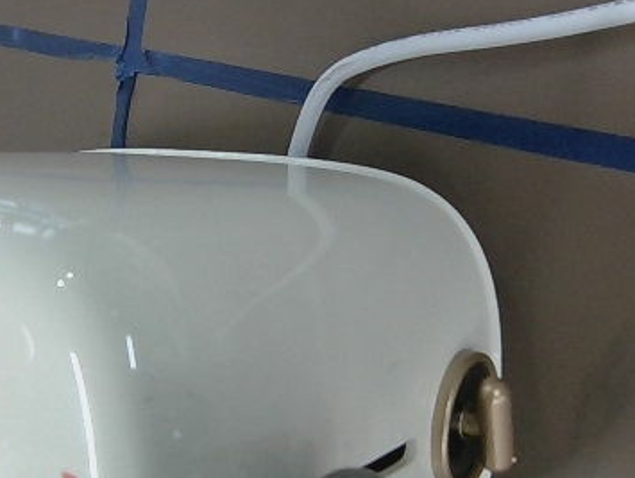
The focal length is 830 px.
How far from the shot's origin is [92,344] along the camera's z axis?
0.148 m

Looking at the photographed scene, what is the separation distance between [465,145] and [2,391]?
17.2cm

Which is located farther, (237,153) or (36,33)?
(36,33)

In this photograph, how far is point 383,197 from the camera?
0.235 metres

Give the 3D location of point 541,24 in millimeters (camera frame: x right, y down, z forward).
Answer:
(68, -65, 255)

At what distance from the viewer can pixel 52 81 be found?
15.17 inches

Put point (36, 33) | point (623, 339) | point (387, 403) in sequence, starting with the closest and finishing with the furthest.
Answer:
point (387, 403)
point (623, 339)
point (36, 33)

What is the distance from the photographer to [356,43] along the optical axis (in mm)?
295

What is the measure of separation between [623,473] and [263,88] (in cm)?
18.3

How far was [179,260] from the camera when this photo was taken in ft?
0.545

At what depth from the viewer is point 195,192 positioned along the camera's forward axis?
192mm

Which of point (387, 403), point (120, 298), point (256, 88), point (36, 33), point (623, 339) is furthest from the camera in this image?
point (36, 33)

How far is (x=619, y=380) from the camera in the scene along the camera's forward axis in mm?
254

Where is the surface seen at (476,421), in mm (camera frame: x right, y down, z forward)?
(44, 50, 231)

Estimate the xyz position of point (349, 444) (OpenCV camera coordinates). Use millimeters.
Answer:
(7, 46, 185)

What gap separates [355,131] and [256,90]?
4.8 centimetres

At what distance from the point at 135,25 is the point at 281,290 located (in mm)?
216

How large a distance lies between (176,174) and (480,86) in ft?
0.372

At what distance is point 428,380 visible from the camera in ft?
0.709

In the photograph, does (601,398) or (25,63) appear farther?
(25,63)

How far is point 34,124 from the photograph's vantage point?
15.52 inches

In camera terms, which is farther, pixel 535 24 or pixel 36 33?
pixel 36 33

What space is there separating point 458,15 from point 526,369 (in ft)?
0.386
